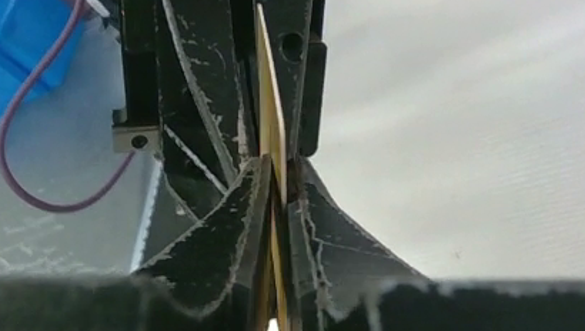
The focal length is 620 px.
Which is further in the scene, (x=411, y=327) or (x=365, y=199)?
(x=365, y=199)

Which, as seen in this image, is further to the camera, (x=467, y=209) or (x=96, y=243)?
(x=96, y=243)

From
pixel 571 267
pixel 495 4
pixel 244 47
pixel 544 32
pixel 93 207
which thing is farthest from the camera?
pixel 93 207

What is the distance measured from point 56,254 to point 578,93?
47.2 centimetres

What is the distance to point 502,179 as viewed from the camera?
38.1cm

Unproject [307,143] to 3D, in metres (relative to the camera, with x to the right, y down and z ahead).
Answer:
(0.006, -0.009, 0.240)

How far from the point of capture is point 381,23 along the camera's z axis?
527 mm

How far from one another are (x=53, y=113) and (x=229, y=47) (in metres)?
0.665

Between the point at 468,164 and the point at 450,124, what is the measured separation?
37 millimetres

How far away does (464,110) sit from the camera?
427mm

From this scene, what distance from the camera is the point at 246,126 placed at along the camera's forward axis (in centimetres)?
18.2

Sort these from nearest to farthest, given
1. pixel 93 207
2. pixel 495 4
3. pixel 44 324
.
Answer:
pixel 44 324 → pixel 495 4 → pixel 93 207

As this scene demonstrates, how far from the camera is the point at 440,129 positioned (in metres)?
0.429

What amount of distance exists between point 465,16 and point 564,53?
9.3 cm

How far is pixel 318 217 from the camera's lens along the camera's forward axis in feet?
0.339

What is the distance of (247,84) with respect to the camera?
0.607 feet

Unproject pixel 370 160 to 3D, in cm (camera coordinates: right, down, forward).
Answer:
(5.6, -0.4, 44.9)

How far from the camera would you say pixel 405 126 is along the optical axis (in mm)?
448

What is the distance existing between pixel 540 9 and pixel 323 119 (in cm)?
18.3

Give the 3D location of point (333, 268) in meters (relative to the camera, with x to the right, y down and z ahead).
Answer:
(0.005, 0.013, 0.082)

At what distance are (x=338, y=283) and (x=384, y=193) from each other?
0.354 metres

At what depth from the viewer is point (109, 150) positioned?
2.139 feet
